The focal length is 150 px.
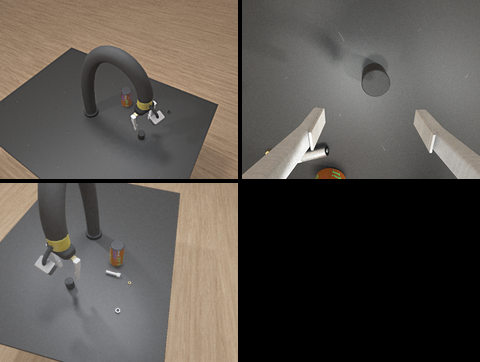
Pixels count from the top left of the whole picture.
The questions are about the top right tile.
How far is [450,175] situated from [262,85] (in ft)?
1.384

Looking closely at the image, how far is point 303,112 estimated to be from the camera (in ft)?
0.889

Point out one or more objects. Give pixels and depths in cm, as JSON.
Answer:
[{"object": "cylinder", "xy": [375, 80], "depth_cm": 19.7}, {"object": "battery", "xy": [315, 153], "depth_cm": 28.2}]

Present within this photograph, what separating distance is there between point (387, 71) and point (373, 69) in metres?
0.051

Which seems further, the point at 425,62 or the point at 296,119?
the point at 296,119

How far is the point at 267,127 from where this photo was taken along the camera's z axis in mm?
285

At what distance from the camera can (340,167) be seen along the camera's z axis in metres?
0.319

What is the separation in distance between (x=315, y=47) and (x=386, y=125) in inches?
7.30

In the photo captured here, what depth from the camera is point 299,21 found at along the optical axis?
215 mm

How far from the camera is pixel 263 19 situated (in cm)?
21.5

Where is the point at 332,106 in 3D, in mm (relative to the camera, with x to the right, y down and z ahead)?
(-52, 31, 266)

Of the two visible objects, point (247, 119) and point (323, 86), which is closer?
point (323, 86)

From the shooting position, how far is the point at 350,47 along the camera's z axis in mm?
227

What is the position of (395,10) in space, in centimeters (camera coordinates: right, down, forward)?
(4.9, -11.2, 20.7)

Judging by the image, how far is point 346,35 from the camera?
8.69 inches

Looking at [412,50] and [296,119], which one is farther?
[296,119]

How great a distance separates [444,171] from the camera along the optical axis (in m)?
0.317

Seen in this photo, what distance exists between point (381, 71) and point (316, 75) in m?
0.115
